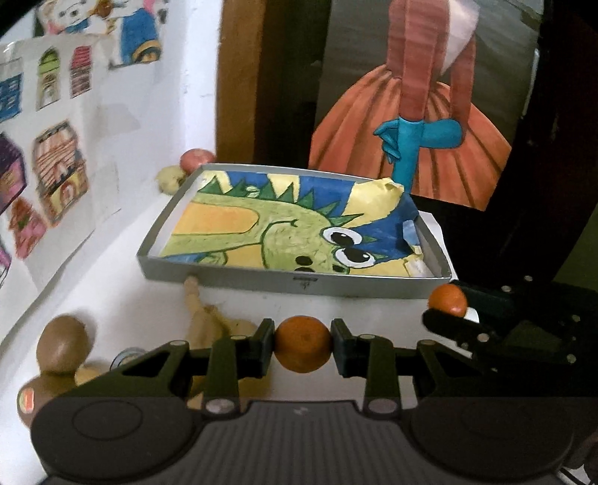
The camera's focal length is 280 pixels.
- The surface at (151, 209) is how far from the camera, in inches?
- 15.6 inches
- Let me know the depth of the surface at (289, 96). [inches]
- 24.2 inches
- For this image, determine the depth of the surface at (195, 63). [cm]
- 39.2 centimeters
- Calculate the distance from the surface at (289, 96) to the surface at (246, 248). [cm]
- 48.5 centimeters
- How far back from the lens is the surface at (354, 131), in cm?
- 66.2 centimeters
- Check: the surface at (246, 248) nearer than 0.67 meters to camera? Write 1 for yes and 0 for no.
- 1
